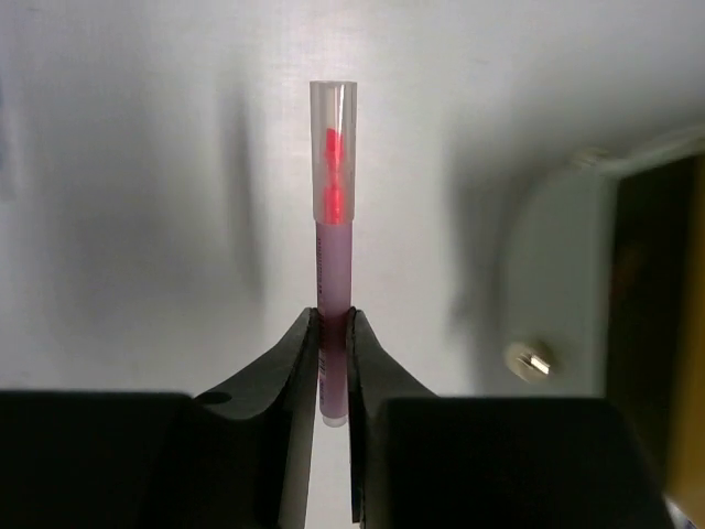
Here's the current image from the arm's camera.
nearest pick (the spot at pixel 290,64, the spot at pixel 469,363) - The spot at pixel 290,64.
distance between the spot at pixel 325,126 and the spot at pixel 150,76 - 12 cm.
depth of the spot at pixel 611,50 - 25 cm.
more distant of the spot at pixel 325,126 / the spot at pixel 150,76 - The spot at pixel 150,76.
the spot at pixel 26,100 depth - 18 cm.
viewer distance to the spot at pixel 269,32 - 20 cm.
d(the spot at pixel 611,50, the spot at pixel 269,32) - 20 cm.
